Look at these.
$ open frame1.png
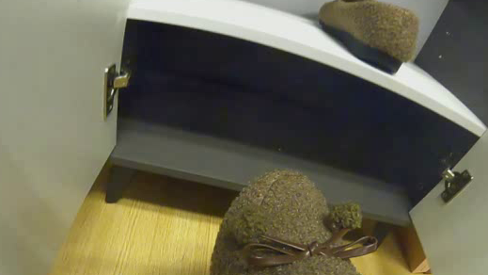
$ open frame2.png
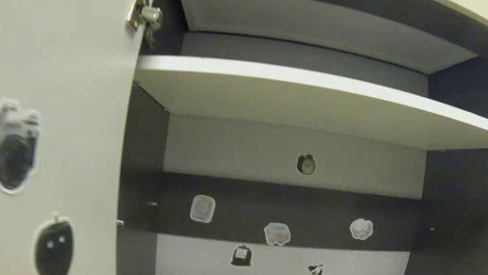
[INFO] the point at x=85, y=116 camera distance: 164 mm
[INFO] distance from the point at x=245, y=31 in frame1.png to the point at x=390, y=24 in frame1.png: 115 mm
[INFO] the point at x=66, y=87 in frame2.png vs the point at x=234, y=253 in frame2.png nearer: the point at x=66, y=87 in frame2.png
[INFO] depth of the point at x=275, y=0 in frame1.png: 498 mm
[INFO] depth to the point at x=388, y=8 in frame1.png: 203 mm
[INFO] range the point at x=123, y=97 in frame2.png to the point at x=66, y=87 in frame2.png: 84 mm
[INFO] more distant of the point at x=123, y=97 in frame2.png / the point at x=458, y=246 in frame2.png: the point at x=458, y=246 in frame2.png
